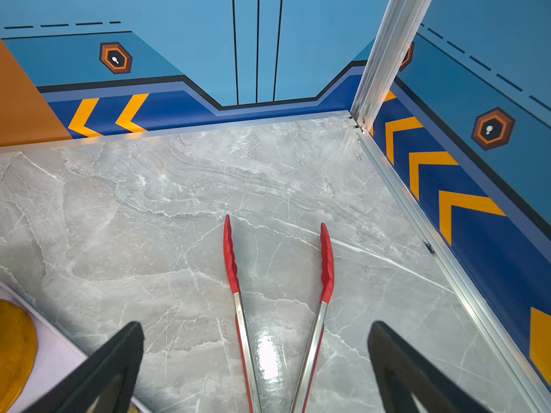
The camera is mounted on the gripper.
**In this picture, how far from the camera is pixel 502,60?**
277 mm

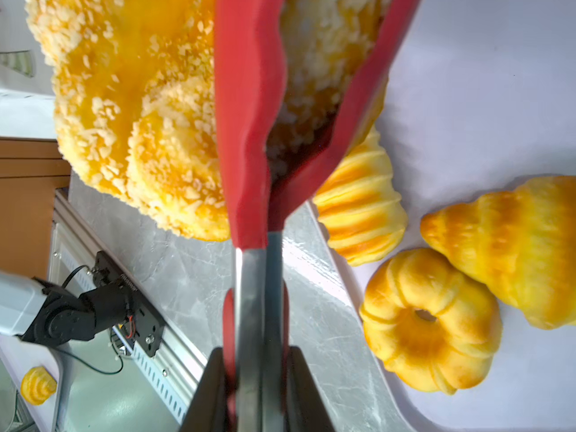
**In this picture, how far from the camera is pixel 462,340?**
206 mm

